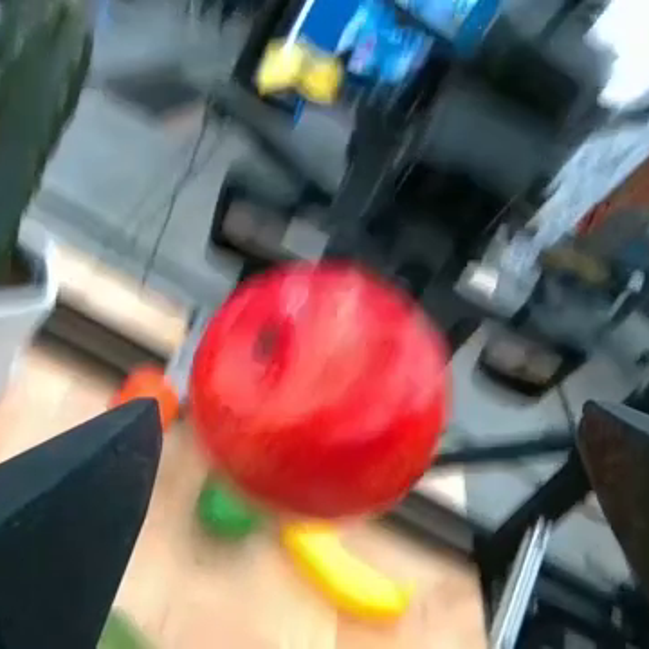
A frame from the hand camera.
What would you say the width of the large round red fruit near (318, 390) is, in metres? Approximately 0.074 m.
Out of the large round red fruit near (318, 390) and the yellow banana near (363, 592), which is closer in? It looks like the large round red fruit is nearer.
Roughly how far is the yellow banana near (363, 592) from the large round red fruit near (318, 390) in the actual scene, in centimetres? Roughly 46.0 cm.
